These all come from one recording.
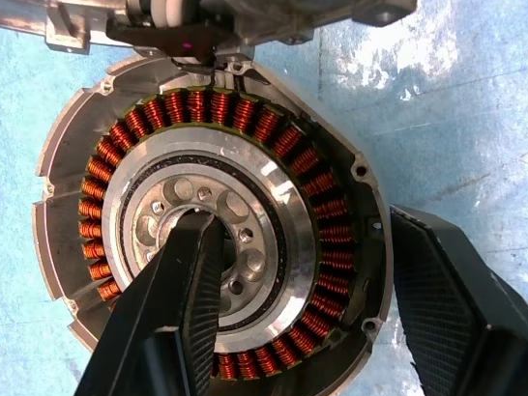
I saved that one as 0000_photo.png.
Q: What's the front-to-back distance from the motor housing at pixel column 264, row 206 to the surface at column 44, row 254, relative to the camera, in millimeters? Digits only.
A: 21
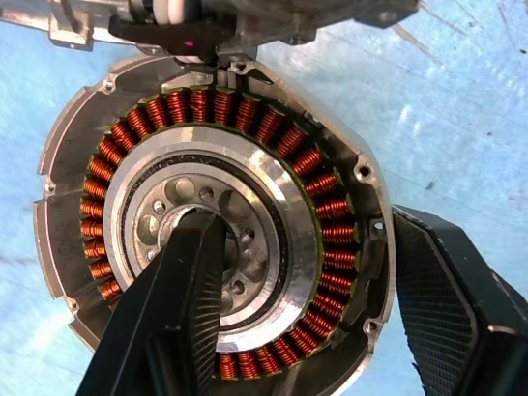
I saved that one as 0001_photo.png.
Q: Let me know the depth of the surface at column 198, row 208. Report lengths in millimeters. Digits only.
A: 99
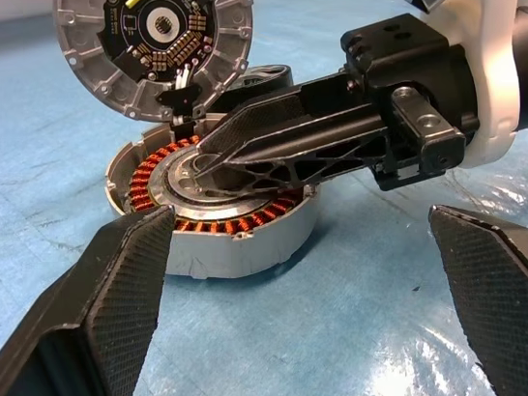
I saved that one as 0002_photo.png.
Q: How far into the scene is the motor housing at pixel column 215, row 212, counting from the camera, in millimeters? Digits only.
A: 151
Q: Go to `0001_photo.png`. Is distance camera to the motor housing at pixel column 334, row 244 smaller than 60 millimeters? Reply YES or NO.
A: NO.
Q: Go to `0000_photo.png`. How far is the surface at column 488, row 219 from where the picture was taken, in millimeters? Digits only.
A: 117
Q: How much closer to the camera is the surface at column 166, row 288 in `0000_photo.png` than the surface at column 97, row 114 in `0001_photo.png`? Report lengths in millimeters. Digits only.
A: 41
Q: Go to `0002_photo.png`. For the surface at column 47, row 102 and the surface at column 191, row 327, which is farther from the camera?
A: surface at column 47, row 102
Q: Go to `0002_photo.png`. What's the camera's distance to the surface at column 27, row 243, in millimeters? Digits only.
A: 179
